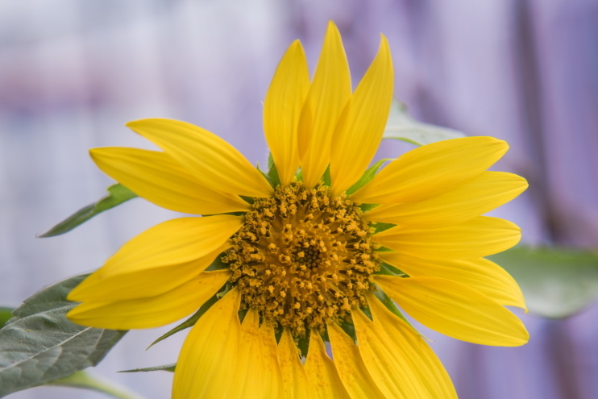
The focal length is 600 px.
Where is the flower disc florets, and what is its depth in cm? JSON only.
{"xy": [302, 257], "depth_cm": 18.8}
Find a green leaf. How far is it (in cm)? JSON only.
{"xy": [30, 352], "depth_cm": 13.7}
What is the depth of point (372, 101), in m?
0.154
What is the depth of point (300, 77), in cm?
15.0
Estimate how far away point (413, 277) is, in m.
0.180
